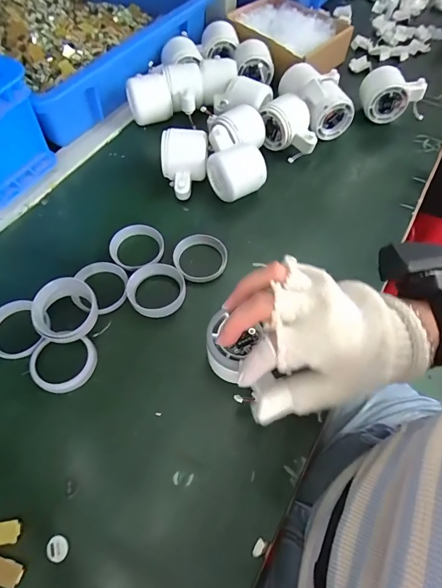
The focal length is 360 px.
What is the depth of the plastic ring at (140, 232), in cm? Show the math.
Opposite edges: (108, 247), (164, 247)
True size ~ 6.3 cm
Apparent size = 164 - 108 = 56 px
Depth = focal length * true size / apparent size = 360 * 6.3 / 56 = 40.5 cm
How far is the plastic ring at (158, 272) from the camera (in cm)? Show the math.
Opposite edges: (125, 290), (186, 290)
True size ~ 6.4 cm
Apparent size = 186 - 125 = 61 px
Depth = focal length * true size / apparent size = 360 * 6.4 / 61 = 37.8 cm
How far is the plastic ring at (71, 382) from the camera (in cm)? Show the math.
Opposite edges: (29, 364), (97, 364)
True size ~ 6.4 cm
Apparent size = 97 - 29 = 68 px
Depth = focal length * true size / apparent size = 360 * 6.4 / 68 = 33.9 cm
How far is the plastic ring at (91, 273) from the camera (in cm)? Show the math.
Opposite edges: (71, 299), (126, 299)
True size ~ 5.7 cm
Apparent size = 126 - 71 = 55 px
Depth = focal length * true size / apparent size = 360 * 5.7 / 55 = 37.3 cm
